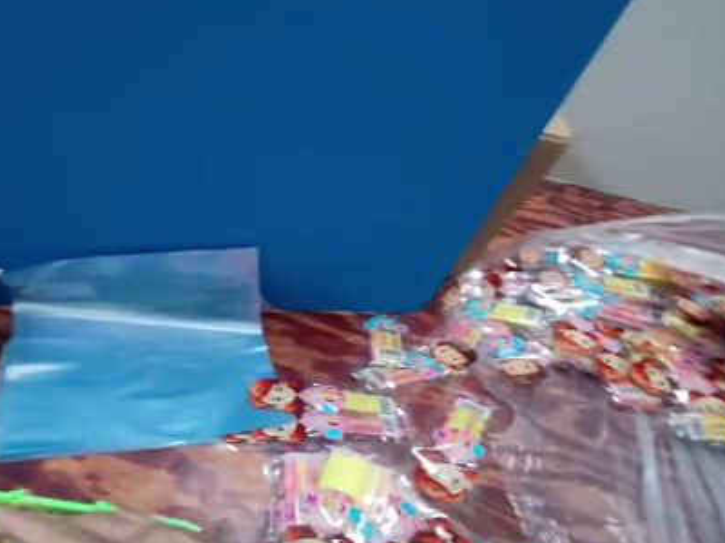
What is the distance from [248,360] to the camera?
56.9 cm

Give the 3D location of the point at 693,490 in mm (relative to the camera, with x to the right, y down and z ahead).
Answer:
(296, 268, 572)

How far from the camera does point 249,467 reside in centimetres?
46.8

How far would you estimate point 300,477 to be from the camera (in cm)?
45.5

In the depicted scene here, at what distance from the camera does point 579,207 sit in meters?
1.150

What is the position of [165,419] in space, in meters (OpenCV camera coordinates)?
(-0.177, 0.174, 0.479)

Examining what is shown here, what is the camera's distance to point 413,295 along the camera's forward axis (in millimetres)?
677

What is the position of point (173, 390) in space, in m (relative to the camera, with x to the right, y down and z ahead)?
(-0.179, 0.149, 0.510)

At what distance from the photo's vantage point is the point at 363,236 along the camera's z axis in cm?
65.7

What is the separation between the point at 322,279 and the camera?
2.227 ft

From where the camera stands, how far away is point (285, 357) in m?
0.587

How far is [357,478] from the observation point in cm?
47.4

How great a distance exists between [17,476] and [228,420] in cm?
17.7

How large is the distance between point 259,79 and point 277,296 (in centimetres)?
33.6
